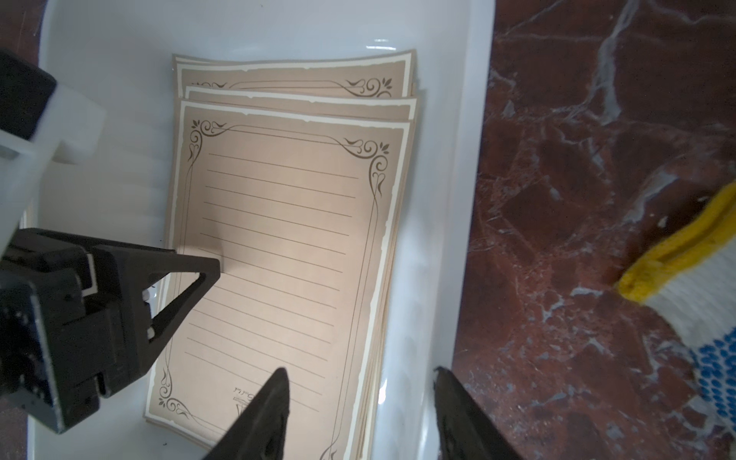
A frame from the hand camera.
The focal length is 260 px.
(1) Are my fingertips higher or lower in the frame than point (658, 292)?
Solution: lower
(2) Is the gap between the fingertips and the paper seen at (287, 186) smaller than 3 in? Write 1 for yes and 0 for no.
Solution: 0
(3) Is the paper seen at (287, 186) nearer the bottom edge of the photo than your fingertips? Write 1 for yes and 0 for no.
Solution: 0
